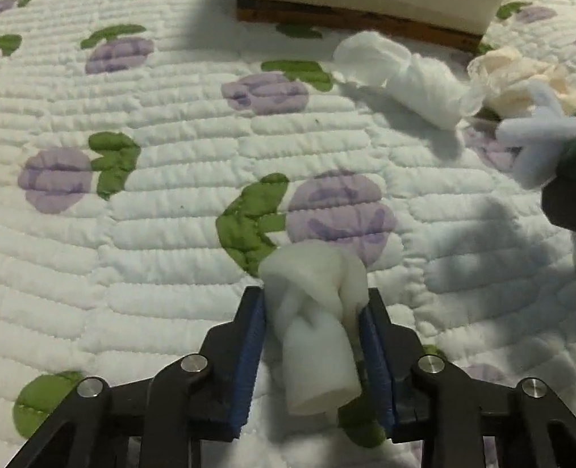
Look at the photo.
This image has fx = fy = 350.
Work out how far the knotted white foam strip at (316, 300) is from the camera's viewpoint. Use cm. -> Looks like 10.6cm.
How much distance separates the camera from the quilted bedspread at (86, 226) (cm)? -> About 13.4cm from the camera.
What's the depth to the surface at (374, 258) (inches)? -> Close to 5.3in.
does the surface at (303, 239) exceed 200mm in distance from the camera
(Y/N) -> N.
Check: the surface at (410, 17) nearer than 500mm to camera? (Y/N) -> Y.
